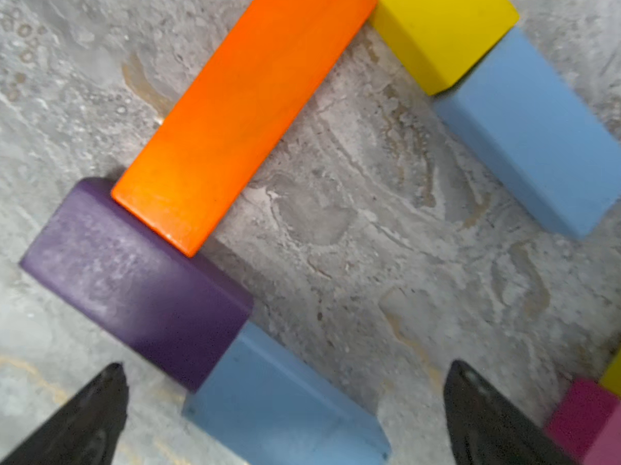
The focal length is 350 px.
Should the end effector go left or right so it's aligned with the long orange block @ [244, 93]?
left
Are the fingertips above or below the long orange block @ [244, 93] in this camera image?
below
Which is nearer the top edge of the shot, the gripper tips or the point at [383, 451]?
the gripper tips
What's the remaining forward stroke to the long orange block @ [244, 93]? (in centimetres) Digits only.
3.7
